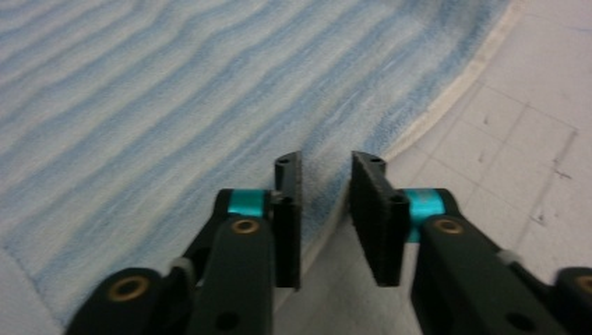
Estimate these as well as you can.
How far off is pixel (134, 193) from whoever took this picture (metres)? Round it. 0.12 metres
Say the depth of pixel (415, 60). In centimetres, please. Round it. 14 centimetres
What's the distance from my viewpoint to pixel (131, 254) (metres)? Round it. 0.11 metres
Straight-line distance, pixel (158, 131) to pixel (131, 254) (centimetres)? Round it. 5 centimetres
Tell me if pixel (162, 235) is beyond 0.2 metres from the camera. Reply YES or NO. NO
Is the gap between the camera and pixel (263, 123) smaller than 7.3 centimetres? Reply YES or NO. NO
